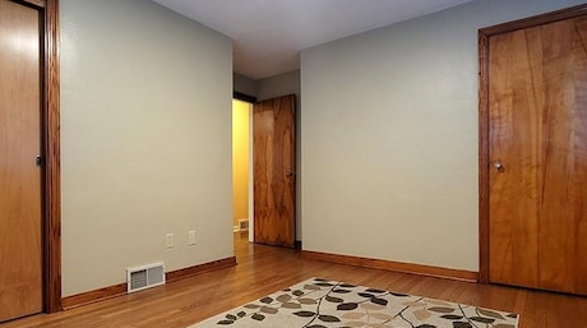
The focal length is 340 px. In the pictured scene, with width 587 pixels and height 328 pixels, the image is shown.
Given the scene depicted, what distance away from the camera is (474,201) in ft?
9.14

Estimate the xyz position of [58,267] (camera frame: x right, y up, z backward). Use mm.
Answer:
(-1495, -658, -2087)

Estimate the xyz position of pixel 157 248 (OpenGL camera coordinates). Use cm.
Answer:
(-109, -68, -268)

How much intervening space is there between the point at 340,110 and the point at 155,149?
6.04 ft

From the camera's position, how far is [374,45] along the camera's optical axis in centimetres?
338

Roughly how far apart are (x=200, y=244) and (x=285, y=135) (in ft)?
6.46

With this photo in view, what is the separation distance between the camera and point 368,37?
11.2ft

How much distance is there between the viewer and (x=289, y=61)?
4262 mm

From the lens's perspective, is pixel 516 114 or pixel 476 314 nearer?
pixel 476 314

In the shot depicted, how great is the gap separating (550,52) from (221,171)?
2.79 meters

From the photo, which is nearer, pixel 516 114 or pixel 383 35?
pixel 516 114

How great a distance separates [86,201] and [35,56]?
948mm

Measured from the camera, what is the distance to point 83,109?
2.29 metres

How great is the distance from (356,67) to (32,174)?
2822 mm

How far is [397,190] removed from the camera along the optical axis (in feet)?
10.3

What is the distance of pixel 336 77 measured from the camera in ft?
11.8

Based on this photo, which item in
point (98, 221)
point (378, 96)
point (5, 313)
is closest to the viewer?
point (5, 313)

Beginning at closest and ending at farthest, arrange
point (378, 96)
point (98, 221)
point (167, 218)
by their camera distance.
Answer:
point (98, 221), point (167, 218), point (378, 96)

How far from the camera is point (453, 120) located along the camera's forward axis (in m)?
2.92

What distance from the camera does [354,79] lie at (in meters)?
3.48

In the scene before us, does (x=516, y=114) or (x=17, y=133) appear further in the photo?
(x=516, y=114)

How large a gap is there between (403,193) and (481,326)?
1.40 metres

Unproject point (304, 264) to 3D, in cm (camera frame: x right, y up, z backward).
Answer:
(10, -102, -338)
